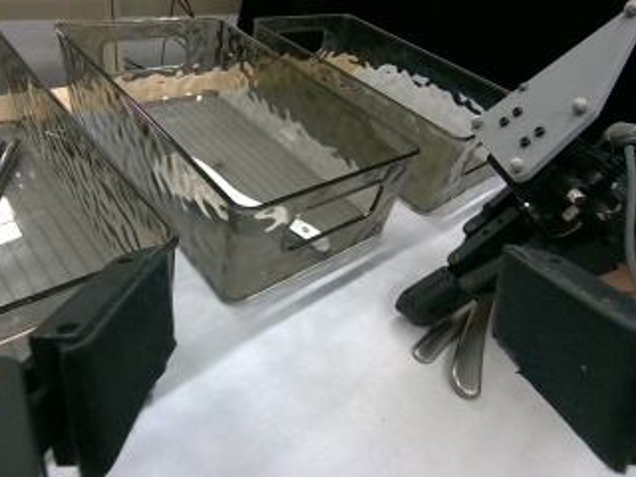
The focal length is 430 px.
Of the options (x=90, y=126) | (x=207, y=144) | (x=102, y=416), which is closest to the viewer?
(x=102, y=416)

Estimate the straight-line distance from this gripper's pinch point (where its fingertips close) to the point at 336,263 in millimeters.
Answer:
196

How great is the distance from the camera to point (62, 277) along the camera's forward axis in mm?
245

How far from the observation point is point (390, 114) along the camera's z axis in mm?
362

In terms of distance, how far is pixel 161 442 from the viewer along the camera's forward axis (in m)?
0.196

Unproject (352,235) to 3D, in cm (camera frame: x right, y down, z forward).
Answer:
(2.4, -0.2, 31.2)

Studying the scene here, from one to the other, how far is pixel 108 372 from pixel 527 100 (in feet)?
0.690

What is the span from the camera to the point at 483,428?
9.38 inches

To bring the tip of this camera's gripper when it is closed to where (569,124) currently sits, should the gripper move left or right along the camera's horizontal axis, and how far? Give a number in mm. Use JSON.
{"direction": "right", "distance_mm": 103}

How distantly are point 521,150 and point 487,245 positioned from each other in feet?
0.232

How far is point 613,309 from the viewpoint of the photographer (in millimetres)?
67

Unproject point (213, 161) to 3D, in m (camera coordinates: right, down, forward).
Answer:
(-0.089, -0.065, 0.365)

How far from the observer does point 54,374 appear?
6.4cm

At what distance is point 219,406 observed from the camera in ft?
0.703

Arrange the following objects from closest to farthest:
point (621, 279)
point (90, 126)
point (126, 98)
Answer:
point (621, 279) → point (126, 98) → point (90, 126)

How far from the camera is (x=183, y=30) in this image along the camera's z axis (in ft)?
1.316

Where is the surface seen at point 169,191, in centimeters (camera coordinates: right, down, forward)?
(-9.3, -2.9, 26.6)

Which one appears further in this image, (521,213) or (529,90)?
(521,213)

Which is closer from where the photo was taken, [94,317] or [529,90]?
[94,317]

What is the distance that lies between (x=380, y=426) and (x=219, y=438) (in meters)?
0.083

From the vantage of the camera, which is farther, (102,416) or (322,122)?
(322,122)

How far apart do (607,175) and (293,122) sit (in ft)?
0.842

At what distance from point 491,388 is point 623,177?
13.6 centimetres

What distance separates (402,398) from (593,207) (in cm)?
13.7

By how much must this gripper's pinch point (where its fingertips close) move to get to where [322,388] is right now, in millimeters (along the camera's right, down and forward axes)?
(-2, 74, 121)

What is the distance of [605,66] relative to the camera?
7.36 inches

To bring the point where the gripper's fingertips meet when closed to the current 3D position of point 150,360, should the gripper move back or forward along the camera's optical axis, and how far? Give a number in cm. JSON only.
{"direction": "back", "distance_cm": 2.7}
